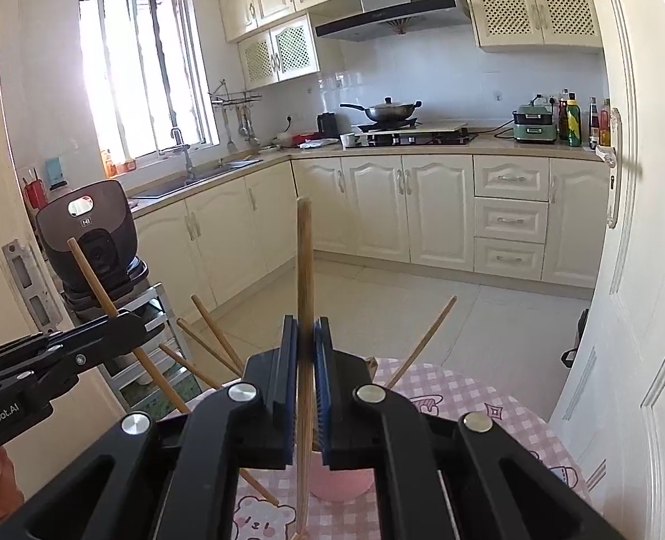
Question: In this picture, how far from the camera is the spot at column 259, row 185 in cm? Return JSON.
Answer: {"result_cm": 200}

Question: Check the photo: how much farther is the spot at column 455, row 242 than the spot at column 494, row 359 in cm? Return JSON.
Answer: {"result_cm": 50}

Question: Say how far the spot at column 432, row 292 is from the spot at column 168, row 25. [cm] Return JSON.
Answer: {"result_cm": 258}

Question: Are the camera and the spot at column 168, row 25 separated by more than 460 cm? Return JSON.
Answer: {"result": false}

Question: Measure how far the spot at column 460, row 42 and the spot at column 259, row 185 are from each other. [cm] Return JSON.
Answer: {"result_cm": 156}

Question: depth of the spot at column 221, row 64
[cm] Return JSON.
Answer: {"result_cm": 219}

